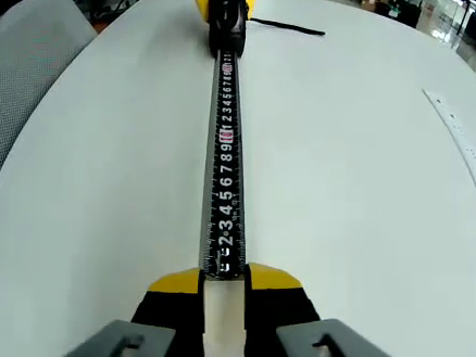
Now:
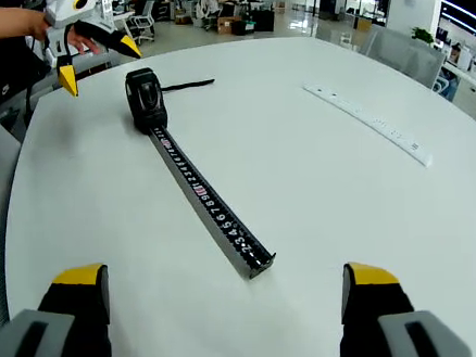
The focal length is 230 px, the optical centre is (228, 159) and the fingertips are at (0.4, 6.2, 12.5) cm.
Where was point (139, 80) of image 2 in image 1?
out of view
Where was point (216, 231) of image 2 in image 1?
[208, 197]
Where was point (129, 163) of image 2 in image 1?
[181, 80]
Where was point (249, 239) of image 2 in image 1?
[237, 230]
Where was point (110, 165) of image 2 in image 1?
[158, 74]
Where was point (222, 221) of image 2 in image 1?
[223, 188]
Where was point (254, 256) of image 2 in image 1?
[227, 257]
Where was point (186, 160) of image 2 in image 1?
[236, 93]
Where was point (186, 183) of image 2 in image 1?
[214, 121]
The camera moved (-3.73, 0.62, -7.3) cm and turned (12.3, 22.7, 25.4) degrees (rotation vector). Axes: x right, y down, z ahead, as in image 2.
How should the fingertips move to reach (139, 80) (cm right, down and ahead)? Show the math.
Same point in image 1: out of view, so can't triangulate
Estimated depth ≈ 29.0 cm
Right of the camera ≈ -12.3 cm
Down from the camera ≈ -11.0 cm
From the fingertips = (right, down, depth) − fingertips = (-12.3, -11.0, 29.0) − (0.4, 6.2, 12.5) = (-12.7, -17.2, 16.5) cm
Between the fingers? no
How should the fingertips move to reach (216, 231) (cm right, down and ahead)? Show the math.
Same point in image 1: (208, 197)
Lens distortion: small
Without the rotation = (208, 197) rotated by (-12.3, -22.7, -25.4) degrees = (141, 285)
Shift in x = 141 − 216 = -75 px
Pixels from centre = 141 − 228 = -87 px
Depth = (focal length × move right − pixels from centre × move ahead) ÷ shift = (230 × (-3.73) − (-87) × (-7.3)) ÷ (-75) = (-857.9 − 635.1) ÷ (-75) = -1493 ÷ (-75) = 19.9 cm
Right of the camera ≈ -1.0 cm
Down from the camera ≈ 6.4 cm
From the fingertips = (right, down, depth) − fingertips = (-1.0, 6.4, 19.9) − (0.4, 6.2, 12.5) = (-1.4, 0.2, 7.4) cm
Between the fingers? no
